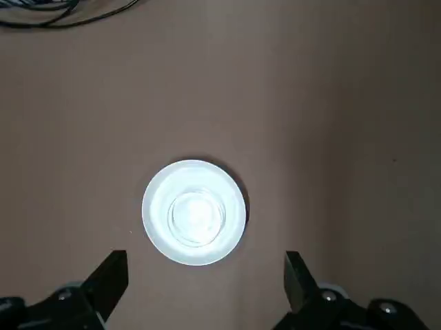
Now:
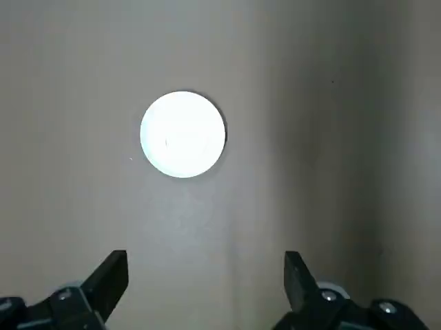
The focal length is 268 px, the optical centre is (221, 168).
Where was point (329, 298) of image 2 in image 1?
on the gripper
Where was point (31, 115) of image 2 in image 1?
[25, 168]
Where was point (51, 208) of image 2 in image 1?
[35, 277]
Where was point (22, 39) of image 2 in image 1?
[25, 84]
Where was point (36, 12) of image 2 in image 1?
[42, 55]
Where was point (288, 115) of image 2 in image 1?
[331, 200]
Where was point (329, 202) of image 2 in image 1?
hidden
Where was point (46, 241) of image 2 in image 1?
hidden
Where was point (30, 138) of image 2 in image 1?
[21, 194]
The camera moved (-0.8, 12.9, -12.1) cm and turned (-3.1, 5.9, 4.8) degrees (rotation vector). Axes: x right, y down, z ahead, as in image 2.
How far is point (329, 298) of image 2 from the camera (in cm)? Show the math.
Match in image 1: it moves with the camera, so can't triangulate
Depth by eye ≈ 9.4 cm
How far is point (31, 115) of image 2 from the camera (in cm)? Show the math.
Match in image 1: (25, 168)
Lens distortion: small
Without the rotation = (25, 168) rotated by (3.1, -5.9, -4.8) degrees = (-21, 172)
Disparity in y = 172 - 115 = 57 px
Pixels from centre = 172 - 168 = 4 px
Depth = (focal length · move down - pixels from centre · move ahead) / disparity = (268 · 12.9 - 4 · (-12.1)) / 57 = (3457.2 - (-48.4)) / 57 = 3505.6 / 57 = 61.5 cm
